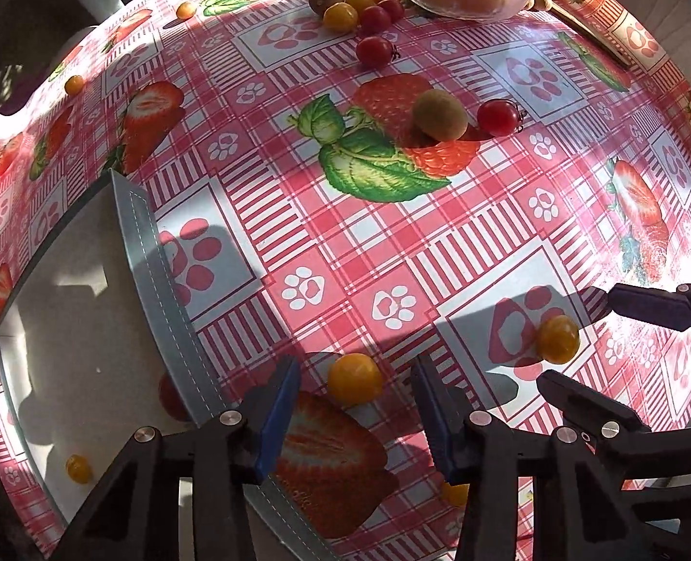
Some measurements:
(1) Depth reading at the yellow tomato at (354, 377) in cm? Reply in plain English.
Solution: The estimated depth of the yellow tomato at (354, 377) from the camera is 11.4 centimetres.
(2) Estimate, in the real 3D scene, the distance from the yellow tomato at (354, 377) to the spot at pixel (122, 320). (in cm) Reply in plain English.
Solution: A straight line from the yellow tomato at (354, 377) to the spot at pixel (122, 320) would be 13.3 centimetres long.
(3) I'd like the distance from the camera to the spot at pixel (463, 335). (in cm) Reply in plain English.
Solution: The camera's distance to the spot at pixel (463, 335) comes out to 12.6 centimetres.
